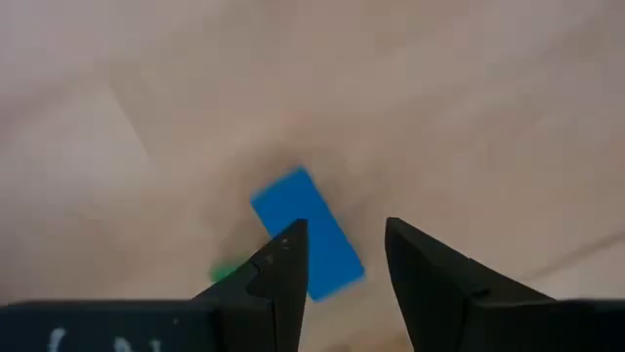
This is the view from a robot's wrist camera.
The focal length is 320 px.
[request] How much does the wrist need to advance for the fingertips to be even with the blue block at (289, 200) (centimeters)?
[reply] 3.6 cm or so.
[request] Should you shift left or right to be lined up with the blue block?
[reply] Hmm, left.
